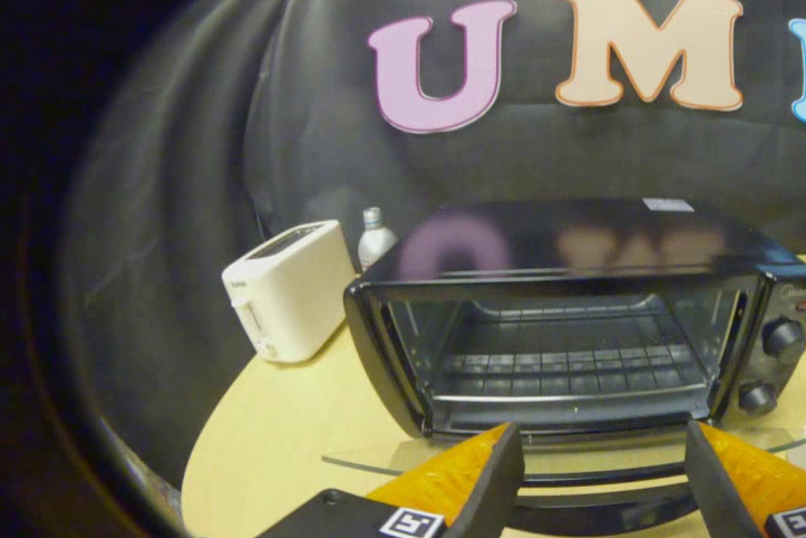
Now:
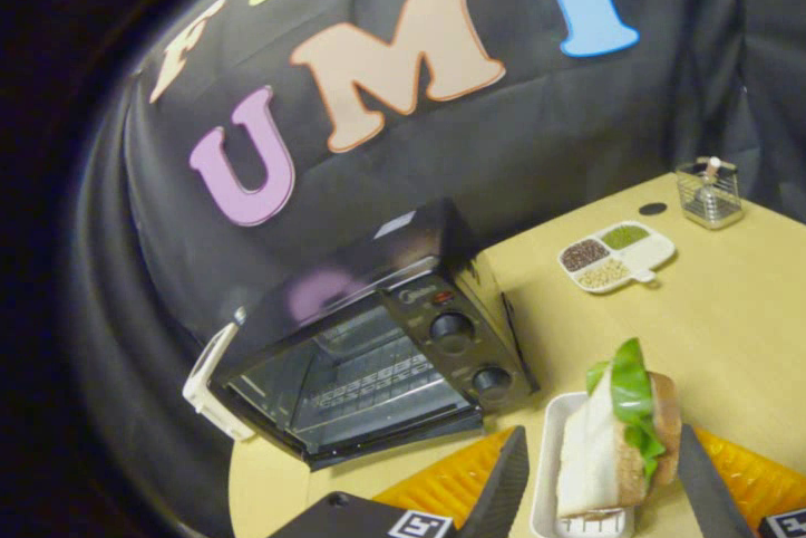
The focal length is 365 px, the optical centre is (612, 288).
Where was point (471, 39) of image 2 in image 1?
[727, 61]
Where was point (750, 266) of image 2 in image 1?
out of view
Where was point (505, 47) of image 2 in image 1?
[748, 82]
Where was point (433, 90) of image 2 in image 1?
[677, 91]
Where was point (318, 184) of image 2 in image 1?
[513, 123]
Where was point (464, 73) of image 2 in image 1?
[709, 88]
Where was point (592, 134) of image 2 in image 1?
[784, 193]
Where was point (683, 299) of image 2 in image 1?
out of view
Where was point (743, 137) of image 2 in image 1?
out of view
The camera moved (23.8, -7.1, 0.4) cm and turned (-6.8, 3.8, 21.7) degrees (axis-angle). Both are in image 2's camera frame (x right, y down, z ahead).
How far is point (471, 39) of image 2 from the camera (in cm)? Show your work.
In image 1: (727, 61)
Lens distortion: too large to triangulate
Depth by eye ≈ 48.0 cm
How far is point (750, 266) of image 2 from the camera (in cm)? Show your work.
In image 1: out of view, so can't triangulate
Depth by eye ≈ 44.2 cm
